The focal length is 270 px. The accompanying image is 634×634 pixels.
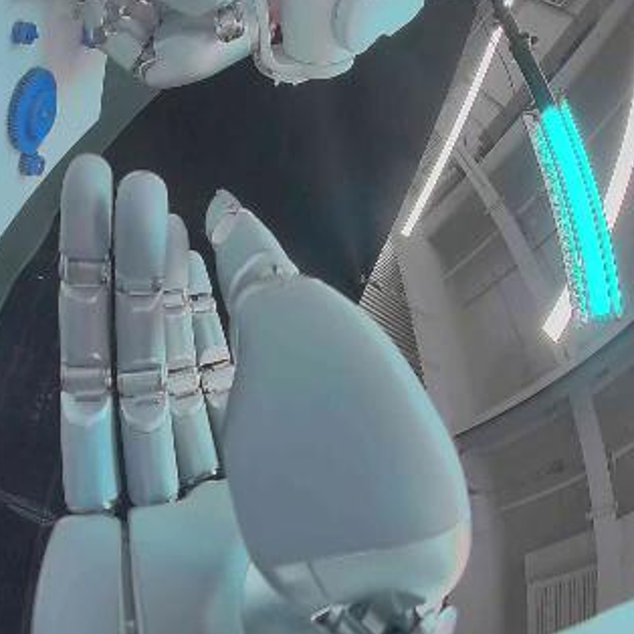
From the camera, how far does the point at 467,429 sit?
1.867 meters

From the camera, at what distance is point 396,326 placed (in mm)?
1796

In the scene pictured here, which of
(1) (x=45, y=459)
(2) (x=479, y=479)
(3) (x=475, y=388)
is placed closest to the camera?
(1) (x=45, y=459)

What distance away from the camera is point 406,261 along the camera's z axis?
2.399 meters

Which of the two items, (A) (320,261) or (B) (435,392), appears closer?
(A) (320,261)

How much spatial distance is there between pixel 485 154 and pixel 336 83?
2.762 m

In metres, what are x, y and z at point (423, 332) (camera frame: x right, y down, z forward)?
(0.851, 0.097, 2.127)

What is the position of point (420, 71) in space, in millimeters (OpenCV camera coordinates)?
(521, -901, 1047)

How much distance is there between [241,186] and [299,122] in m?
0.330

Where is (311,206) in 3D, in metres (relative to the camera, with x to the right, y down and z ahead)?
(-0.017, -0.405, 1.222)

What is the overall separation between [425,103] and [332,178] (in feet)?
1.861

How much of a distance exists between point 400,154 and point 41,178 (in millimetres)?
1365

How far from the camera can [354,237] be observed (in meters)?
1.375

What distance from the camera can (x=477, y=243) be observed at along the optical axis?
2.668 metres

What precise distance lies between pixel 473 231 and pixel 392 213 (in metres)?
1.935

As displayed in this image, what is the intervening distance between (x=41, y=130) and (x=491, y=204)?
283.7 centimetres

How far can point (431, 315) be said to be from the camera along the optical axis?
232.2 cm

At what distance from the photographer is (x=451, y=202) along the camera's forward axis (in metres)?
3.069

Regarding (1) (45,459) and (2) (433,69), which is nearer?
(1) (45,459)

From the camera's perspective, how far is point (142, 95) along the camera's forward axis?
0.402m

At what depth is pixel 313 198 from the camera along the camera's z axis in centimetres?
120.6

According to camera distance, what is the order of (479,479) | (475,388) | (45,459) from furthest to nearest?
(475,388)
(479,479)
(45,459)

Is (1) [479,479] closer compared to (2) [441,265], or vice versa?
(1) [479,479]
